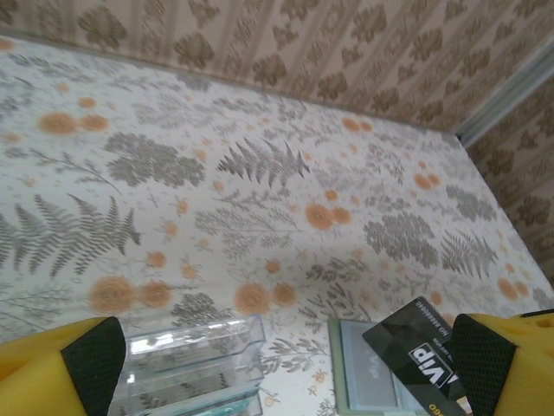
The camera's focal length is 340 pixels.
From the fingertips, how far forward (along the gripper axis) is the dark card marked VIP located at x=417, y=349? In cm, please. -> 9.0
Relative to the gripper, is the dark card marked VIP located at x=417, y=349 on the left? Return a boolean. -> false
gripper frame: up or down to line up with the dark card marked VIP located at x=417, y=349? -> down
